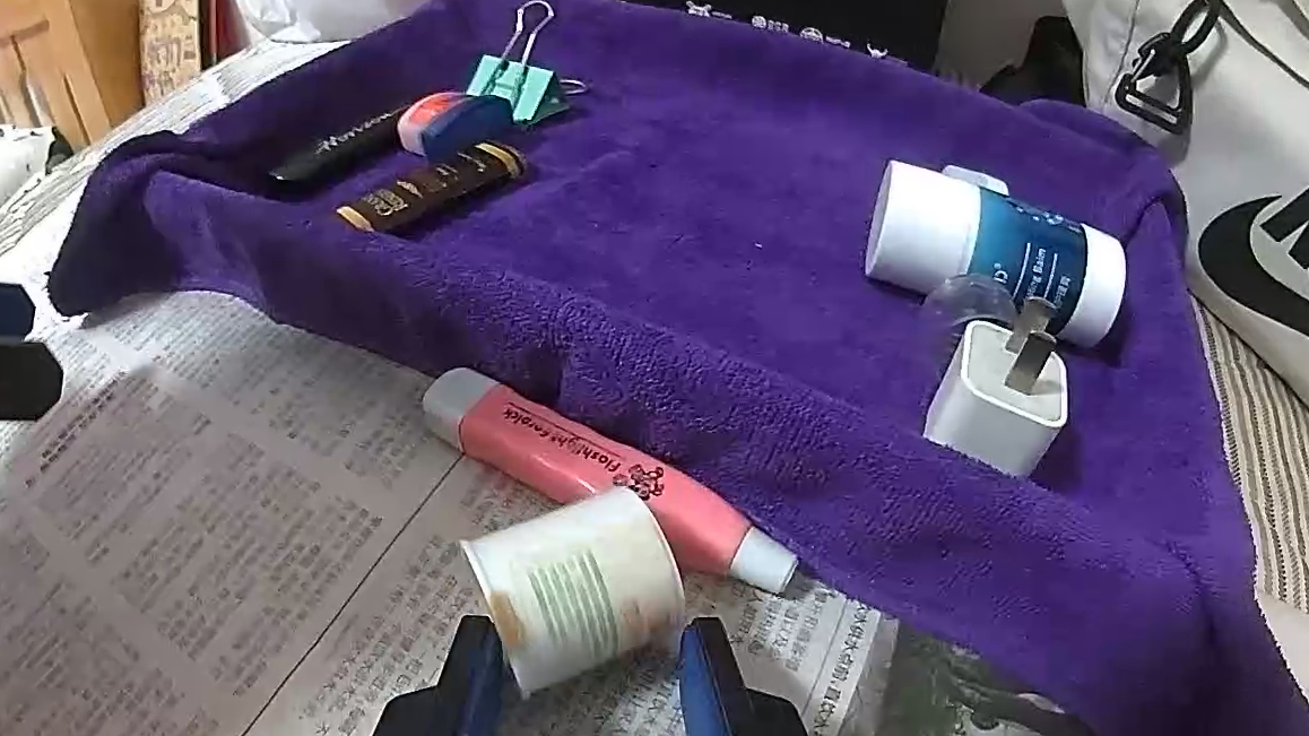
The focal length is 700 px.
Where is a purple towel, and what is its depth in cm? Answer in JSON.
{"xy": [690, 280], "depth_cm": 18.8}
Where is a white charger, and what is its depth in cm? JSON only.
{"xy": [995, 397], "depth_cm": 12.4}
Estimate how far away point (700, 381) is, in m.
0.12
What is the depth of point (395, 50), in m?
0.27
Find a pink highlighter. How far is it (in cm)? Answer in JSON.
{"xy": [600, 476], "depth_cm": 13.8}
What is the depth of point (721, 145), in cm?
24.0
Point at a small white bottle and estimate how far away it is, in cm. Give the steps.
Location: (577, 589)
Opposite edges: (492, 620), (671, 553)
Apparent size = sqrt((671 - 492)^2 + (620 - 553)^2) = 191 px
Actual size ≈ 3.2 cm
Depth = focal length * actual size / apparent size = 700 * 3.2 / 191 = 11.7 cm
